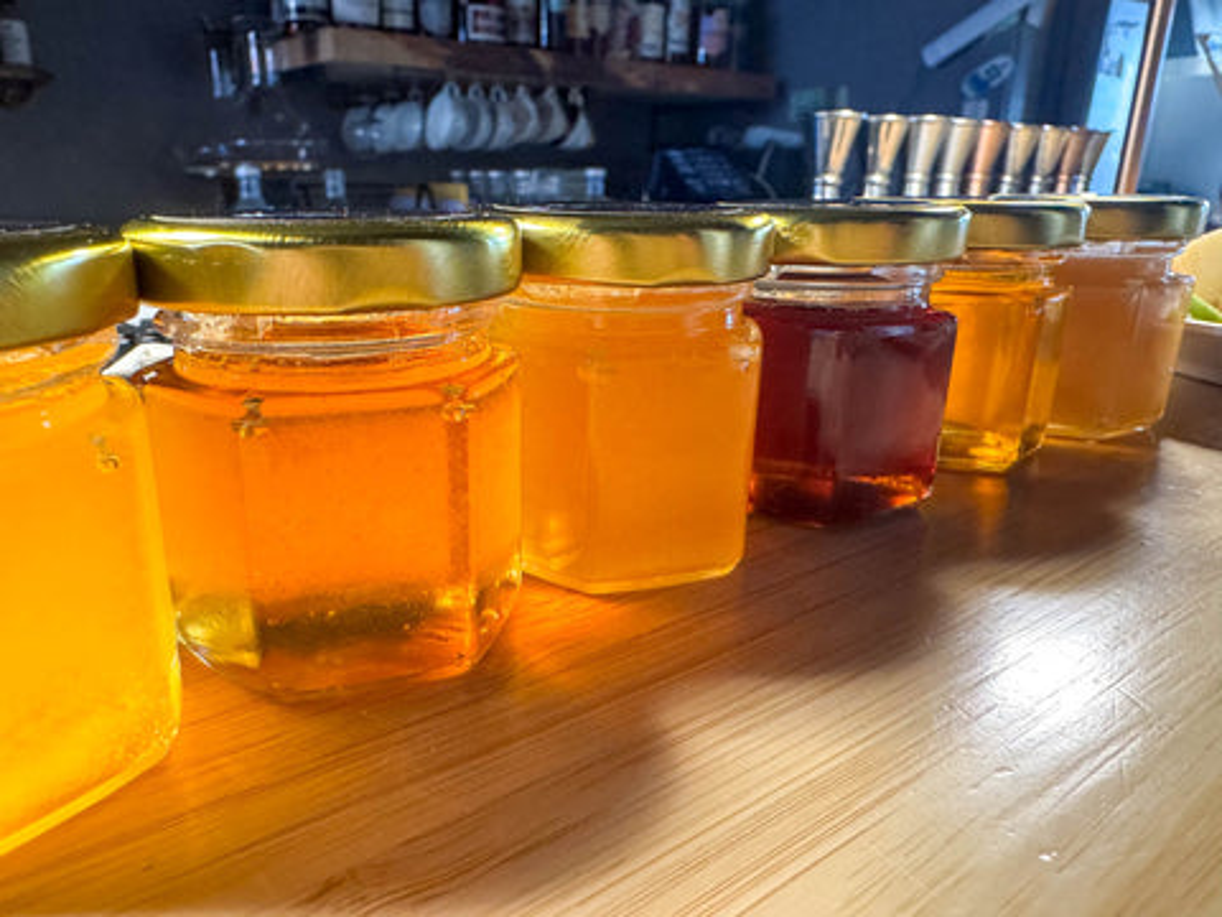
Q: From the camera, how far is the gold metal lid at (322, 261) in inches?
A: 5.8
Q: Let me know the depth of the tall jar at (337, 441). In inches, please.
A: 6.2
Q: Between the spot at pixel (790, 676) and the spot at pixel (428, 289), which is further from where the shot was taken?
A: spot at pixel (790, 676)
